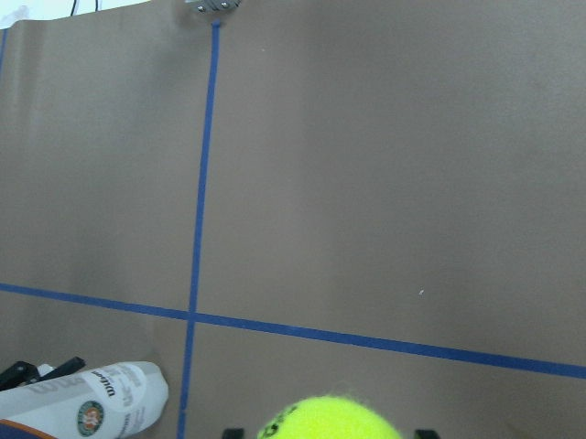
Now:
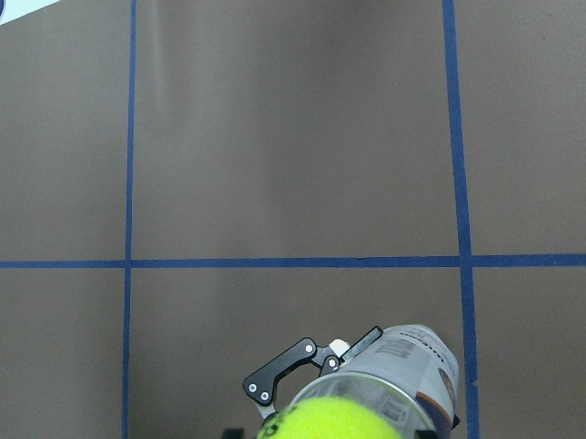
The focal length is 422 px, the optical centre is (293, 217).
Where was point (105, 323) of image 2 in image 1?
out of view
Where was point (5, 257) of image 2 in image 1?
out of view
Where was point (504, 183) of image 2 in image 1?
[222, 260]
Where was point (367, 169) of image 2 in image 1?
[142, 234]
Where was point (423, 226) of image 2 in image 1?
[170, 285]
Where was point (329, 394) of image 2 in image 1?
out of view
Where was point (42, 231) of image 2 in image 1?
out of view
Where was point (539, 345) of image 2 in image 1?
[225, 386]
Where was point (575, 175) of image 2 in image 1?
[264, 262]
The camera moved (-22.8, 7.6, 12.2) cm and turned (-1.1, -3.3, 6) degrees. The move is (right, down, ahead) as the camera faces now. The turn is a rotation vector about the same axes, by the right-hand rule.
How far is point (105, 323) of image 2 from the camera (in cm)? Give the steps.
In image 1: out of view, so can't triangulate
Depth by eye ≈ 55.1 cm
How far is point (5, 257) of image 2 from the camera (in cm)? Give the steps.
In image 1: out of view, so can't triangulate
Depth by eye ≈ 65.4 cm
